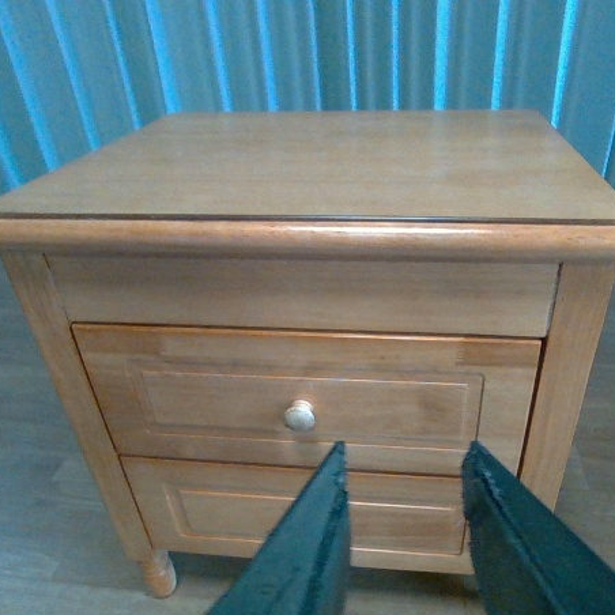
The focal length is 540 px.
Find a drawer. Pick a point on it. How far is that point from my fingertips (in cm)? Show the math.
Where the fingertips would meet: at (393, 455), depth ~ 10.0 cm
Drawer: at (181, 393), depth ~ 46.0 cm
Ahead = object depth - fingertip depth = 46.0 - 10.0 = 36.0 cm
Right of the fingertips ~ -15.2 cm
Down from the fingertips ~ 2.9 cm
Total distance = sqrt(ahead**2 + right**2 + down**2) = sqrt(36.0**2 + (-15.2)**2 + 2.9**2) = 39.2 cm
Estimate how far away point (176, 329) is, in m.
0.43
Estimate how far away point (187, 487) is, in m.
0.53
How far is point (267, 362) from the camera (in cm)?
43.1
